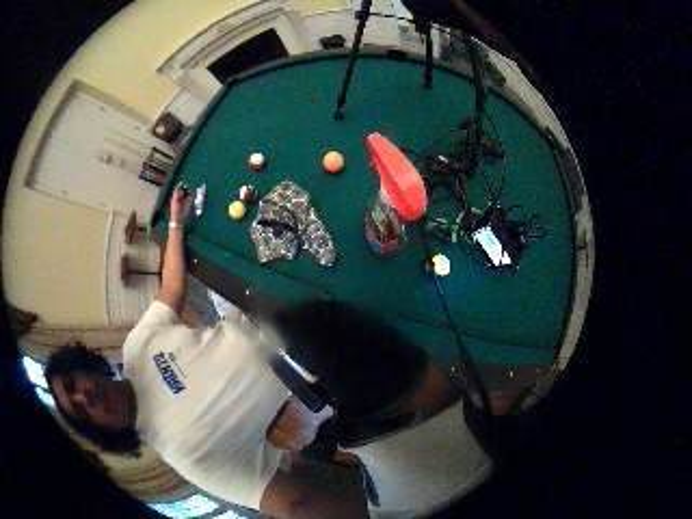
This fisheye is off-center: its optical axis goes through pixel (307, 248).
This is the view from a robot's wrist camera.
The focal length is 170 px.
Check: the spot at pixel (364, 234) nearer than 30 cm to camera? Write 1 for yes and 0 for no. 0
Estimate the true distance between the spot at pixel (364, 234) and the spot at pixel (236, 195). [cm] Straight line: 46.2 cm.
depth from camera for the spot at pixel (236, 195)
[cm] 57.1 cm.
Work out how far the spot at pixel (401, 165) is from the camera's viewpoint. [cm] 13.1 cm.
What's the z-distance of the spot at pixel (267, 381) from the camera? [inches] It's roughly 16.6 in from the lens.
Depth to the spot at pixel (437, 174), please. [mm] It's 335 mm away.
